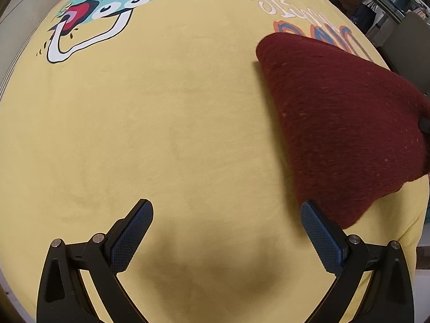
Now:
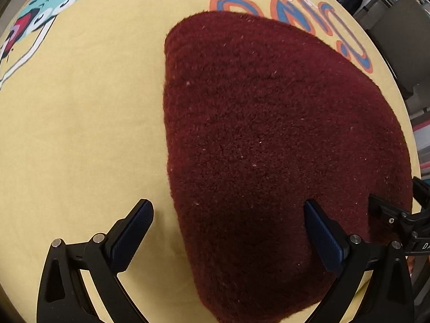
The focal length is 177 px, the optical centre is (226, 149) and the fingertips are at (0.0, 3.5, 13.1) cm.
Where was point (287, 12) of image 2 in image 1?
[321, 37]
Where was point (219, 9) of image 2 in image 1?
[280, 31]
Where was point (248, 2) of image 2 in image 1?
[296, 28]
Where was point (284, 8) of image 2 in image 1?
[319, 33]
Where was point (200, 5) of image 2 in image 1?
[268, 26]
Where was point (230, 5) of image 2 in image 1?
[286, 29]
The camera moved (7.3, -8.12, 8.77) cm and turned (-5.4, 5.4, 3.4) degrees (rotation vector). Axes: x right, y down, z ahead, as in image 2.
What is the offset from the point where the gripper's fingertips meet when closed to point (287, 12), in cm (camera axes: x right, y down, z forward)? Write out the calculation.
Match in image 1: (321, 37)
Lens distortion: too large to triangulate
Estimated depth ~ 18.6 cm
Right of the camera ~ 8.8 cm
Down from the camera ~ -19.6 cm
From the fingertips = (right, down, depth) - fingertips = (8.8, -19.6, 18.6) - (0.0, 3.5, 13.1) = (8.8, -23.1, 5.5) cm
Between the fingers? no
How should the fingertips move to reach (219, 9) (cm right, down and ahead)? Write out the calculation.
Match in image 1: (280, 31)
Lens distortion: too large to triangulate
Estimated depth ~ 16.1 cm
Right of the camera ~ -0.8 cm
Down from the camera ~ -16.7 cm
From the fingertips = (right, down, depth) - fingertips = (-0.8, -16.7, 16.1) - (0.0, 3.5, 13.1) = (-0.8, -20.2, 3.0) cm
Between the fingers? no
